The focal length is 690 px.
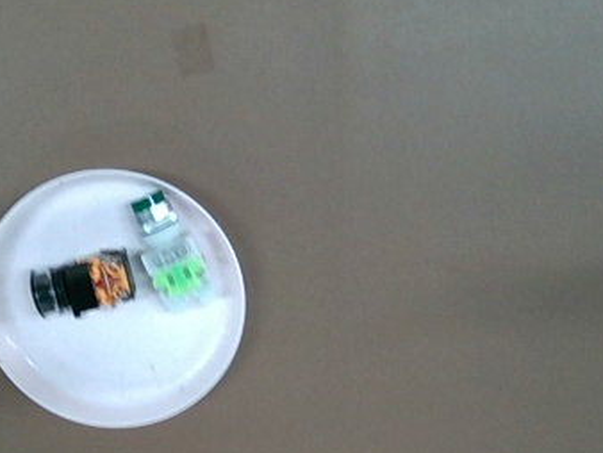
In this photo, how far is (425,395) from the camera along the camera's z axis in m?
0.525

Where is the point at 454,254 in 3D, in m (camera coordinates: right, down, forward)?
(0.106, 0.021, 0.509)

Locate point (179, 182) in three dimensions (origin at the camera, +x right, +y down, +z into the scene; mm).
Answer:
(-84, -29, 473)

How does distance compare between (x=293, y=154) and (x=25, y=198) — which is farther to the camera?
(x=293, y=154)

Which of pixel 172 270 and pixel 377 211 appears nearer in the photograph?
pixel 172 270

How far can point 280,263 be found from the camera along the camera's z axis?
493 millimetres

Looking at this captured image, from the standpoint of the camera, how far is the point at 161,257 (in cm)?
44.9

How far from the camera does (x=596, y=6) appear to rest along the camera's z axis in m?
0.494

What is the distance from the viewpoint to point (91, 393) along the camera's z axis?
0.486 m

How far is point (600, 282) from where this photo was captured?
52.8cm

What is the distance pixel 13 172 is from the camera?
455 millimetres

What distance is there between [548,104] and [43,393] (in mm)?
403

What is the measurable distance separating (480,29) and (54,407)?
0.389m

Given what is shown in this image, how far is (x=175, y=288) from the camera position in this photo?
0.456 m

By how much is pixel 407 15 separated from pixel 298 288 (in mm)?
192

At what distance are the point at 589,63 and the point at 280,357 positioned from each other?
28.5cm

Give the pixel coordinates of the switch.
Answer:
[79, 286]
